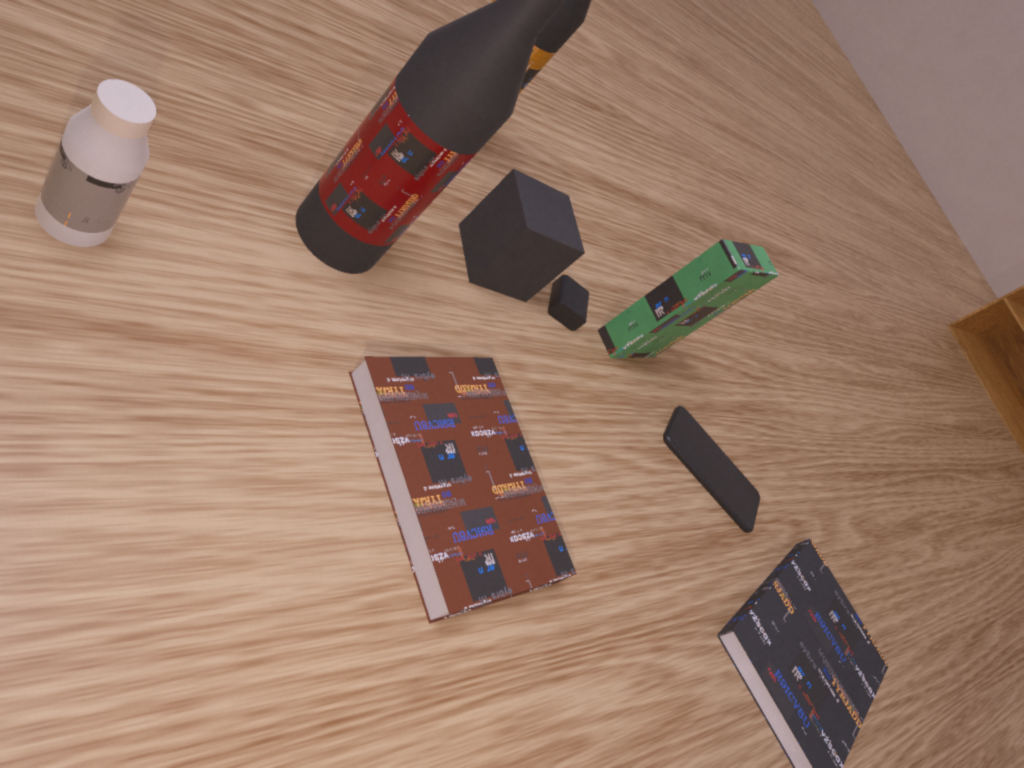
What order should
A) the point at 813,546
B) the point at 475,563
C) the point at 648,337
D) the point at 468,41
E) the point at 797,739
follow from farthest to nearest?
the point at 813,546, the point at 648,337, the point at 797,739, the point at 475,563, the point at 468,41

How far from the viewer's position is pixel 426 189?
0.552 m

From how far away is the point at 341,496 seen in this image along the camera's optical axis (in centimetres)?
51.2

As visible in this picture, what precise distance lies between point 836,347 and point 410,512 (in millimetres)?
1011

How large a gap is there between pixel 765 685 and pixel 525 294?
1.393 ft

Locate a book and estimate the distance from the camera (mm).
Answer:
(806, 659), 746 mm

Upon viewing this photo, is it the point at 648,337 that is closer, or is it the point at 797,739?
the point at 797,739

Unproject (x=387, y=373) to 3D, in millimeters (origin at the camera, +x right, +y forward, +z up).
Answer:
(-92, 560, 8)

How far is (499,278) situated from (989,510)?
3.903 feet

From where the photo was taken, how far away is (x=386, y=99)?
52.3 centimetres

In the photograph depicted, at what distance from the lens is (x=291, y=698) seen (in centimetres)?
42.7

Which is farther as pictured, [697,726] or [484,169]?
[484,169]

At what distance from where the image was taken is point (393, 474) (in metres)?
0.535

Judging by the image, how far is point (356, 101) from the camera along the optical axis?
0.741 metres

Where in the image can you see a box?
(520,237)

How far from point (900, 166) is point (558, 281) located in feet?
7.669

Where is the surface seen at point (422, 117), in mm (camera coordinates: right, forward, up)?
(-60, 506, 178)

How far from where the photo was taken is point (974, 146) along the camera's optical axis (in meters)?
2.705

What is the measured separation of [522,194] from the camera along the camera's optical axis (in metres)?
0.684
